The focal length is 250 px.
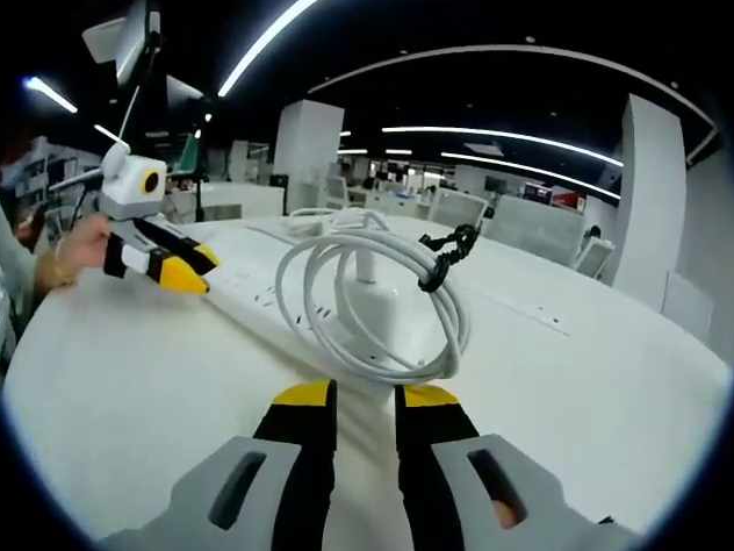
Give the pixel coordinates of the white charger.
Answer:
(375, 302)

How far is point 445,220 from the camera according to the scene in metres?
1.733

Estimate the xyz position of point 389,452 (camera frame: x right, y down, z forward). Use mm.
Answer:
(12, 91, 102)

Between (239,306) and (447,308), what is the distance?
168mm

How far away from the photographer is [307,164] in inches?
166.87

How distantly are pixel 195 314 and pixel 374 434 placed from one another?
7.25 inches

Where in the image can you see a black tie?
[446,251]

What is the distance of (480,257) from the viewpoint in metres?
0.542

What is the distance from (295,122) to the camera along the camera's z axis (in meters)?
3.919

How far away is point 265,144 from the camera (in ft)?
15.122

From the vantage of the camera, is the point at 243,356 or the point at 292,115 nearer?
the point at 243,356

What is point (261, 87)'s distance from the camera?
3.323m

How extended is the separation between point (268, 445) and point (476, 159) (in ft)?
17.351

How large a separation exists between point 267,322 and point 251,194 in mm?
2086

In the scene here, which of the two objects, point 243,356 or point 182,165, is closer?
point 243,356

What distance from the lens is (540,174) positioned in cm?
359.2

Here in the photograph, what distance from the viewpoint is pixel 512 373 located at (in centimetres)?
16.6

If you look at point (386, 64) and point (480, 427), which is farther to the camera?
point (386, 64)

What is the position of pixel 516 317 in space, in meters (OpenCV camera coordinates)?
(0.185, 0.053, 0.263)
